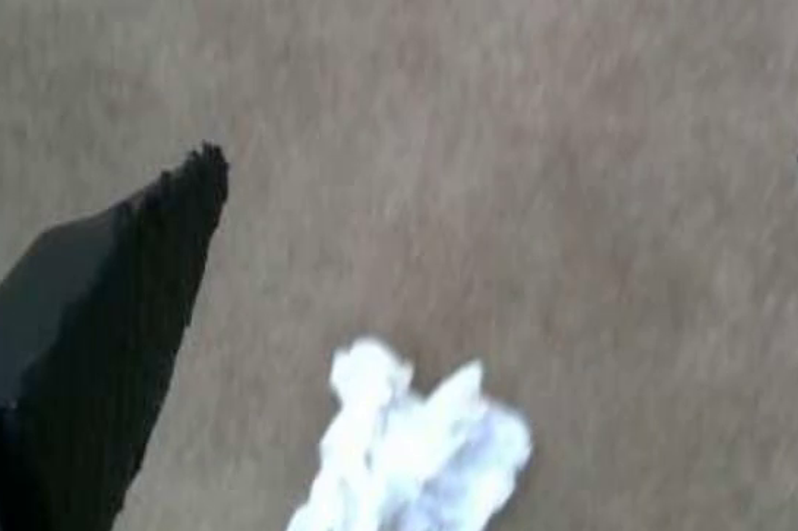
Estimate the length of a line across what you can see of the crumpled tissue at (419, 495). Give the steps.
True size ≈ 7.5 cm
Edge pixels: (317, 467), (494, 516)
Size in pixels = sqrt((494 - 317)^2 + (516 - 467)^2) = 184 px
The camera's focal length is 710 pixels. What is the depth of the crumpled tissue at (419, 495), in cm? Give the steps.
Distance = focal length * true size / size in pixels = 710 * 7.5 / 184 = 28.9 cm
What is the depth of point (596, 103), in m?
0.357
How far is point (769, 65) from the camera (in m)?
0.365
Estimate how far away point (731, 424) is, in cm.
31.6
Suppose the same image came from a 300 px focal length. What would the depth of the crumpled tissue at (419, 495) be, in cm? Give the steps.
Distance = focal length * true size / size in pixels = 300 * 7.5 / 184 = 12.2 cm
